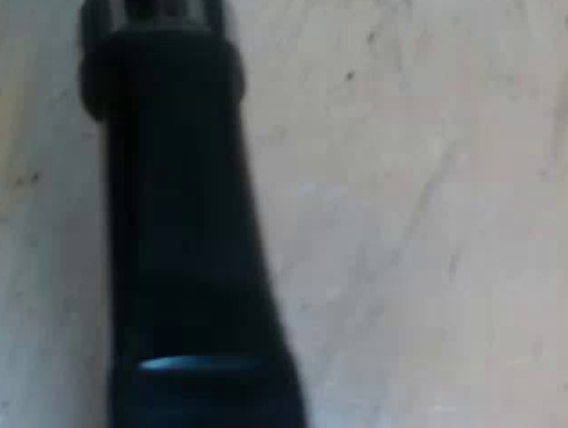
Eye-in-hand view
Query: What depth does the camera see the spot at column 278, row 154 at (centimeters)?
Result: 28.8 centimeters
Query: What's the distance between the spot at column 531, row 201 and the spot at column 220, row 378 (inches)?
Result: 7.0 inches
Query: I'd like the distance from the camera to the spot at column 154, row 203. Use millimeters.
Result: 143 millimeters
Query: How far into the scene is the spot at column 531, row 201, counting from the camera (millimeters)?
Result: 291 millimeters
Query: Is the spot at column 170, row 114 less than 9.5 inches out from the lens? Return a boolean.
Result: True
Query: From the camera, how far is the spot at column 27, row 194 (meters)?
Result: 0.276 meters
